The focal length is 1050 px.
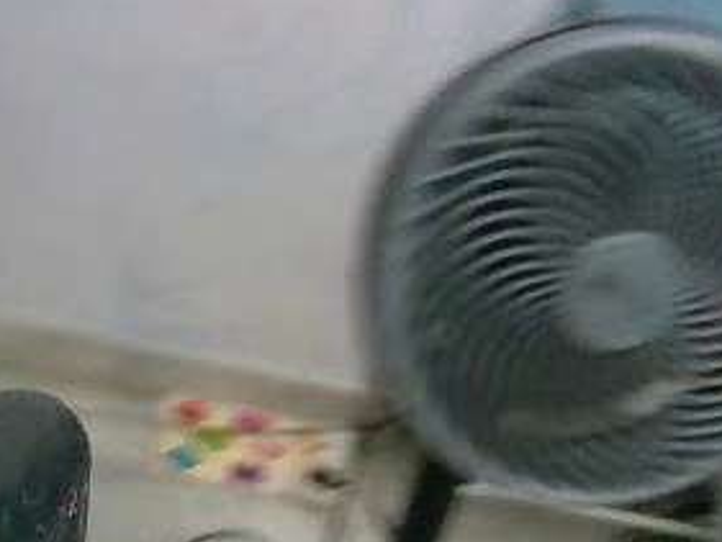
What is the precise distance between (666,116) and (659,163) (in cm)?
2.4

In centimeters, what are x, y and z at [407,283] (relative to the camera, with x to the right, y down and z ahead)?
(2.4, 0.8, 55.2)

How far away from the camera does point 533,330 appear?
0.569 meters

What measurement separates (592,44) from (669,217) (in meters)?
0.102

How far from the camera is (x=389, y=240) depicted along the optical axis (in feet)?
1.786

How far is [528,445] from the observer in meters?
0.583

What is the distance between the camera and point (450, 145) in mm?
538

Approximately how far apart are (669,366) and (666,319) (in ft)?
0.095

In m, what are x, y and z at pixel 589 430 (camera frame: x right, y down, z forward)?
(0.130, 0.091, 0.585)

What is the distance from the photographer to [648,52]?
530 mm

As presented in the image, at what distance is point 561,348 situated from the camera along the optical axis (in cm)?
57.2

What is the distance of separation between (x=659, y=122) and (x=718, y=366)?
14.1 cm

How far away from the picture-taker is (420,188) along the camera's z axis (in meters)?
0.540

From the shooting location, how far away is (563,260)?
560mm

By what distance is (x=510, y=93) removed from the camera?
21.11 inches

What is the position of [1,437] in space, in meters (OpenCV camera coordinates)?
(-0.029, 0.014, 0.084)
